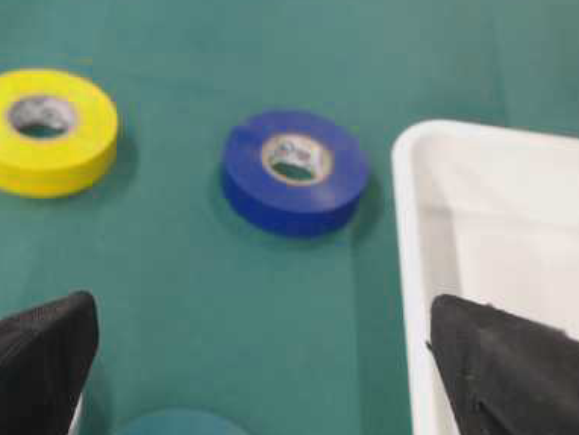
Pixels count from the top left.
how far is the surface at <561, 399> from the surface at <32, 253> in real life
(A) 25.8 cm
(B) 37.5 cm
(C) 54.4 cm

B

What's the distance to the surface at <62, 287> from the camera position?
(A) 23.4 cm
(B) 43.7 cm
(C) 81.5 cm
(D) 12.5 cm

B

Judge whether the surface at <178, 282> lies more than 100 cm away from the camera.
(A) Yes
(B) No

B

